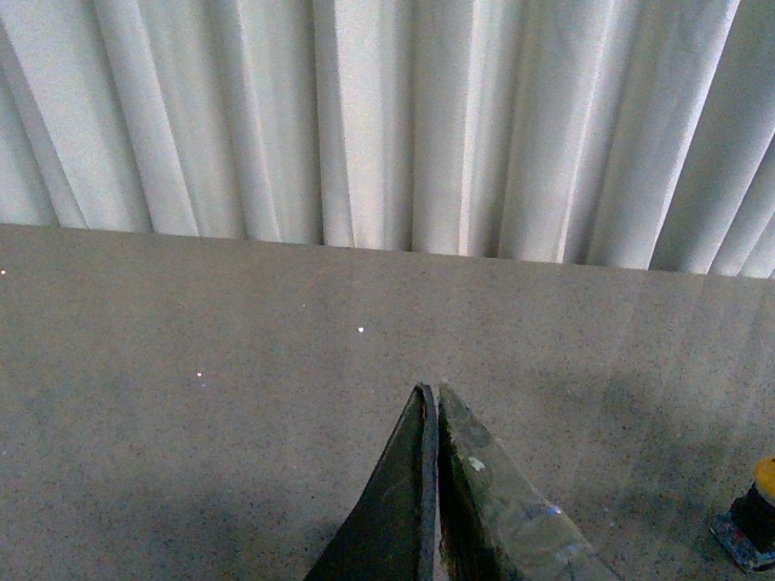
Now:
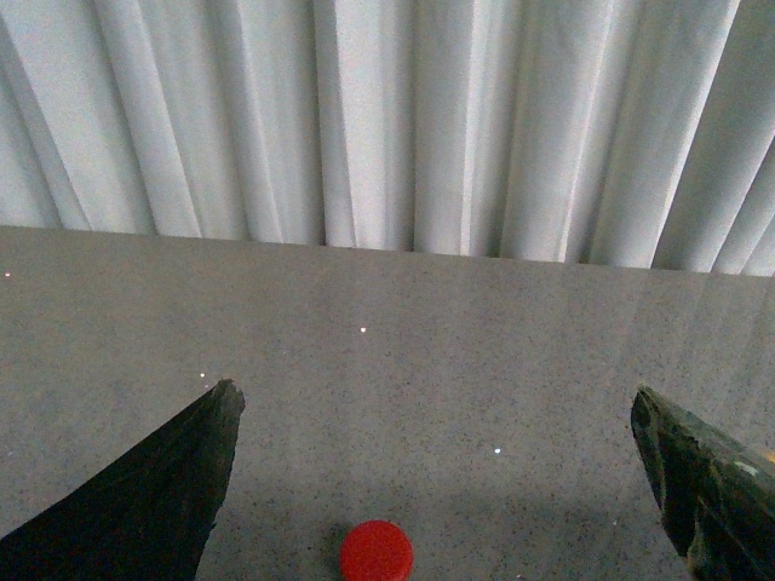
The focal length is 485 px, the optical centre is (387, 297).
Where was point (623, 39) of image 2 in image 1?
[621, 40]
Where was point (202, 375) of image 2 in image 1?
[199, 374]
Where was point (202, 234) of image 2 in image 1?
[200, 232]
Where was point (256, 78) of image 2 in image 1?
[254, 77]
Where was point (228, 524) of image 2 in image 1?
[224, 525]
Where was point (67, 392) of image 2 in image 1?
[63, 391]
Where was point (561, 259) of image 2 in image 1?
[559, 260]
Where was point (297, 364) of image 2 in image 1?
[294, 364]
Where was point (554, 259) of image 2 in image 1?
[552, 260]
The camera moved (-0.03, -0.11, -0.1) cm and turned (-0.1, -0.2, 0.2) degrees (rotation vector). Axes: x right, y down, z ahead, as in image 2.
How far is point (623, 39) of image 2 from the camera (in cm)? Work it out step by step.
Same point in image 1: (621, 40)
Lens distortion: small
With the camera's turn undone = (621, 40) rotated by (0.1, 0.2, -0.2) degrees = (622, 38)
Shift in x = 622 − 623 = -1 px, too small to triangulate
Depth by eye ≈ 53.6 cm
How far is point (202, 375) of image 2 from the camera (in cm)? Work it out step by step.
Same point in image 1: (199, 374)
Lens distortion: small
With the camera's turn undone = (199, 374) rotated by (0.1, 0.2, -0.2) degrees = (201, 374)
Shift in x = 201 − 202 = -1 px, too small to triangulate
Depth by eye ≈ 47.6 cm
